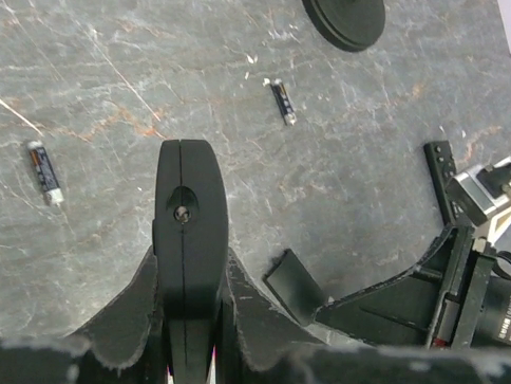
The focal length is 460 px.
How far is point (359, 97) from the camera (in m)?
0.477
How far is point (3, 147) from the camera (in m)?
0.285
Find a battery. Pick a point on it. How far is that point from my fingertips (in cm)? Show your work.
Where the fingertips would meet: at (194, 259), depth ≈ 14.9 cm
Battery: at (43, 167), depth ≈ 28.7 cm
Forward = object depth - fingertip depth = 28.7 - 14.9 = 13.8 cm
Right of the fingertips ≈ -9.7 cm
Down from the fingertips ≈ -3.9 cm
Total distance = √(forward² + right² + down²) = √(13.8² + (-9.7)² + (-3.9)²) = 17.3 cm
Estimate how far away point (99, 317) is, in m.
0.091
